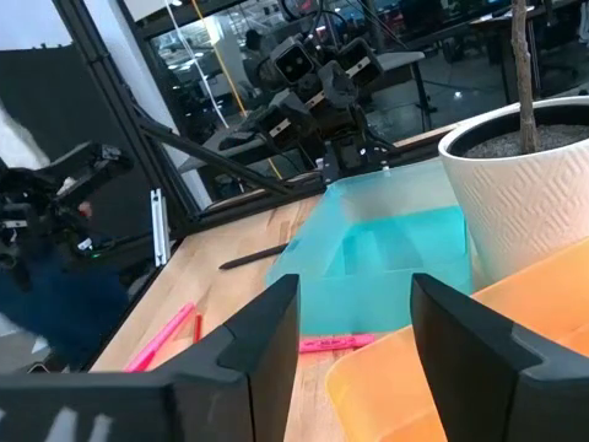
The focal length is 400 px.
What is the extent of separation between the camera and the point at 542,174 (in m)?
0.245

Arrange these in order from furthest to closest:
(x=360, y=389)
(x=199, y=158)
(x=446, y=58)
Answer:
(x=446, y=58), (x=199, y=158), (x=360, y=389)

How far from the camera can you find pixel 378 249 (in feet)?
1.607

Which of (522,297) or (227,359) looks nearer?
(227,359)

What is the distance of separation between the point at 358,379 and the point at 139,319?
396 millimetres

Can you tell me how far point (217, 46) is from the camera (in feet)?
11.452

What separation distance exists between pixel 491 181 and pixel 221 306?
1.171ft

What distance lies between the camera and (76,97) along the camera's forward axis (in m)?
3.098

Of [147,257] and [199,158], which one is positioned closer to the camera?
[199,158]

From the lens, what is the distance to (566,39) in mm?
2911

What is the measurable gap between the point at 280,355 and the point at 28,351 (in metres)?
3.336

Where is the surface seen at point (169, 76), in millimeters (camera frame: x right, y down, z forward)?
(-1089, -1271, 3578)

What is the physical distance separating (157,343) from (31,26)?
11.729 feet

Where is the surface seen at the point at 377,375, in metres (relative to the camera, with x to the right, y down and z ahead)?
(0.054, 0.099, 0.252)

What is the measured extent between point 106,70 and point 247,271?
44.0cm

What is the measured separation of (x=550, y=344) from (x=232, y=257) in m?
0.590

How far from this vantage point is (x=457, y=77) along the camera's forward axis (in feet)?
11.651

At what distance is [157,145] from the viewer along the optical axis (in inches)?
30.24

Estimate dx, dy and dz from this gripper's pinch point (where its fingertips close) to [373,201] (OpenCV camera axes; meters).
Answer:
(0.098, -0.046, 0.466)

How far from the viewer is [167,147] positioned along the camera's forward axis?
2.564ft

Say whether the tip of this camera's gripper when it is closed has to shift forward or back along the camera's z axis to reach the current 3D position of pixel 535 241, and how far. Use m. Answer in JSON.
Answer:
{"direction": "forward", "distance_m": 0.167}

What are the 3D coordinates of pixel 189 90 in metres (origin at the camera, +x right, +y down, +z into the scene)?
(-0.927, -1.166, 3.613)

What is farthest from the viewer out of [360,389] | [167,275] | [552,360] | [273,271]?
[167,275]

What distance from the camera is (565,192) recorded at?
0.249 meters

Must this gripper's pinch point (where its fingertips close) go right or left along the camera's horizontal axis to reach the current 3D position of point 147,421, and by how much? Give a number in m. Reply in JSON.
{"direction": "left", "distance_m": 0.032}

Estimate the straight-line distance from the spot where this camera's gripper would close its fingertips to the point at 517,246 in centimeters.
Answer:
23.2

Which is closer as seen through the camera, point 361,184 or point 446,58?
point 361,184
